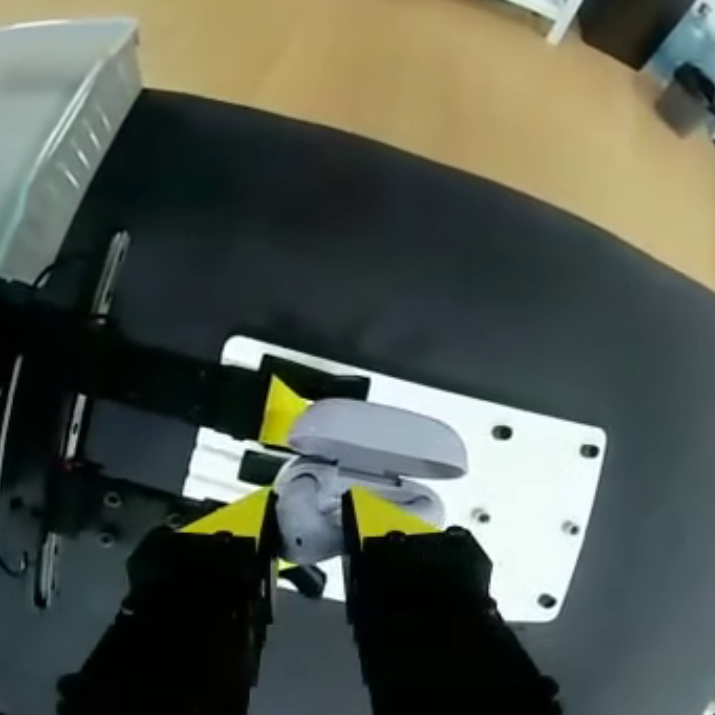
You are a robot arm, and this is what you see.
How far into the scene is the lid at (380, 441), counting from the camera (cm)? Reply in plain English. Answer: In camera coordinates, the lid at (380, 441) has a depth of 10.9 cm.
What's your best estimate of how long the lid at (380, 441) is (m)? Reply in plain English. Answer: The true length of the lid at (380, 441), not its pixel size, is 0.045 m.
